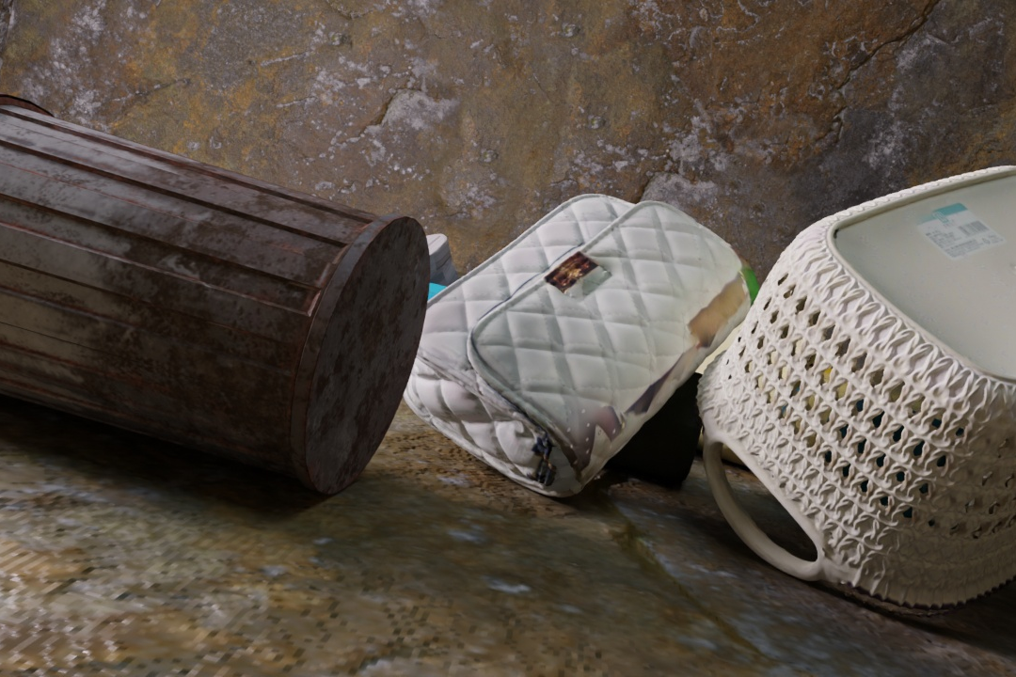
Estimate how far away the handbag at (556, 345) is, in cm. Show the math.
Endpoints: (686, 213), (462, 448)
Real size ≈ 18.6 cm
Size in pixels = √((686 - 462)² + (448 - 213)²) = 325 px
Focal length ≈ 860 px
Distance = focal length × real size / size in pixels = 860 × 18.6 / 325 = 49.2 cm
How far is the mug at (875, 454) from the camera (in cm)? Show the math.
Endpoints: (769, 445), (979, 445)
Real size ≈ 13.9 cm
Size in pixels = 979 - 769 = 210 px
Distance = focal length × real size / size in pixels = 860 × 13.9 / 210 = 56.9 cm
